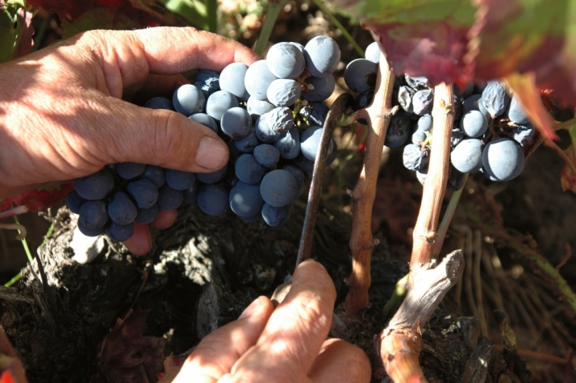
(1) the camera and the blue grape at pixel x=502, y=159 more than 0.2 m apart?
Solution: yes
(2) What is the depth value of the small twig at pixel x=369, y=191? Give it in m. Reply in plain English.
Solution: That's 0.310 m.
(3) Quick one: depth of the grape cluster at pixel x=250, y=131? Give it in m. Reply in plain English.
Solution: The depth is 0.304 m.
